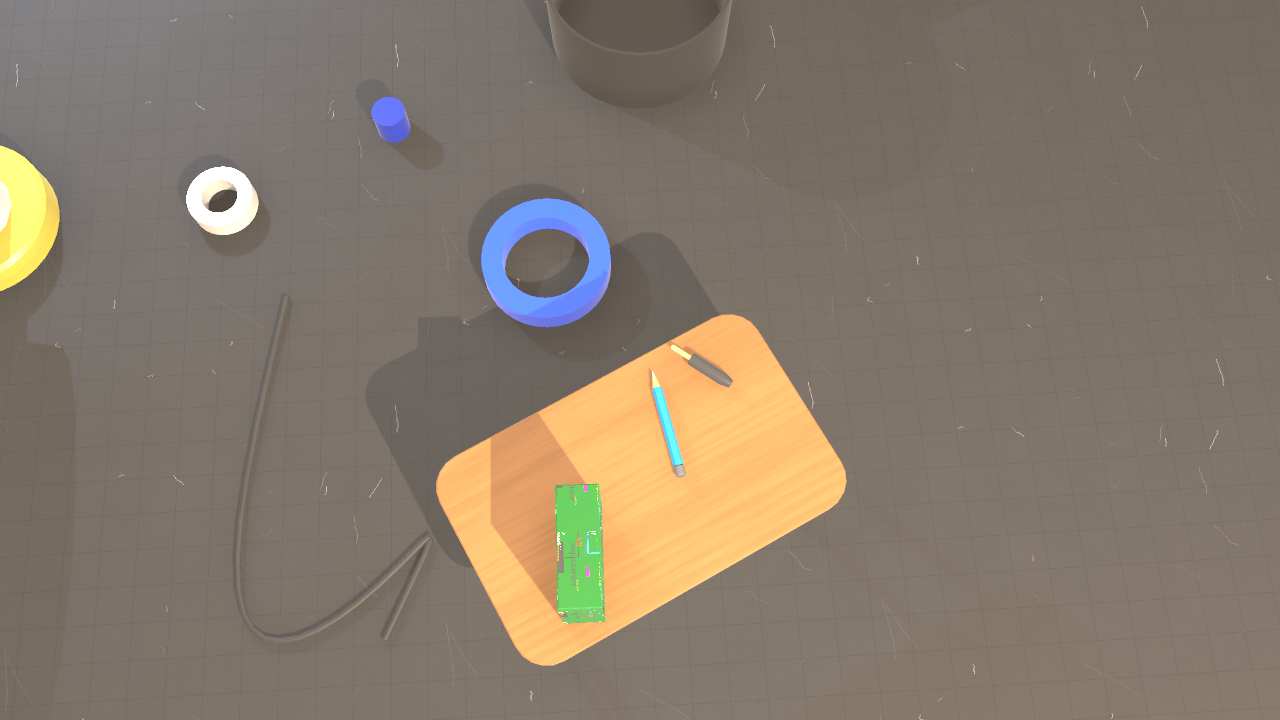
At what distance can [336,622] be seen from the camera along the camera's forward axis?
3.389ft

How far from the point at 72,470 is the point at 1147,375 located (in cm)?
92.3

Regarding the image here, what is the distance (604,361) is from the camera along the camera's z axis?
1.106 metres

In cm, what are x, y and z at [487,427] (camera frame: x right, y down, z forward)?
(-13.0, 5.8, 108.7)

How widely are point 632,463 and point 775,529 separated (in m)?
0.117

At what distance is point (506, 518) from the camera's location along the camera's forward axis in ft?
3.103

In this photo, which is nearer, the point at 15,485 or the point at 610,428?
the point at 610,428

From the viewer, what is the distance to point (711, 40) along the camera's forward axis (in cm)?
112.5

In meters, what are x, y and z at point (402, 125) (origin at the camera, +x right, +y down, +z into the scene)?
(-0.215, -0.213, 1.154)

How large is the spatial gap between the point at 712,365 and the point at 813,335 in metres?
0.171

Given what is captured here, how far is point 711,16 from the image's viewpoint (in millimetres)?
1210

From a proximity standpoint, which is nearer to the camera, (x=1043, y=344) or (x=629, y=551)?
(x=629, y=551)

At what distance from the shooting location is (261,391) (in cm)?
109.7

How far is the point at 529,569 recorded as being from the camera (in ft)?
3.064

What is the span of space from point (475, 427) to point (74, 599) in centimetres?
35.4

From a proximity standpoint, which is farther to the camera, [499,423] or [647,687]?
[499,423]

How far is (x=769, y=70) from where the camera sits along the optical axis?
119.6 centimetres
